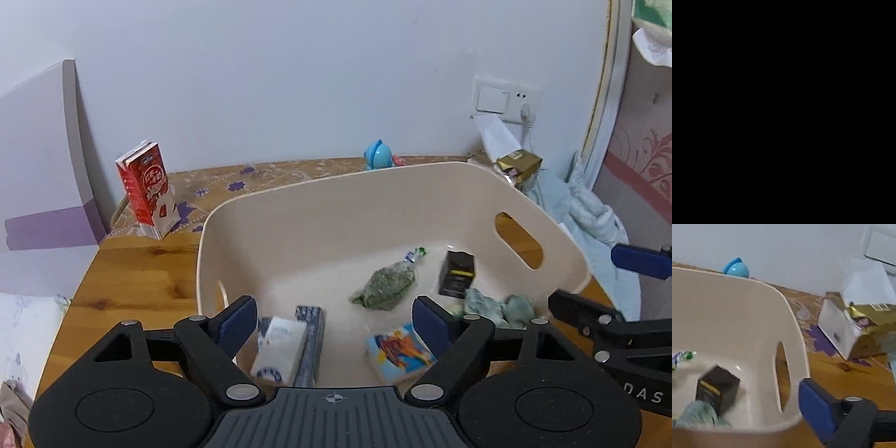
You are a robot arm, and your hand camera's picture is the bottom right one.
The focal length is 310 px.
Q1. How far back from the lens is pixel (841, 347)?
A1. approx. 0.478 metres

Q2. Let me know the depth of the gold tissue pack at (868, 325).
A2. approx. 0.452 metres

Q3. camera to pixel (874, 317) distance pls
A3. approx. 0.465 metres

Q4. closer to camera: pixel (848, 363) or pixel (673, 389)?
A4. pixel (673, 389)

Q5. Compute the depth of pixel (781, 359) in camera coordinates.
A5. approx. 0.318 metres

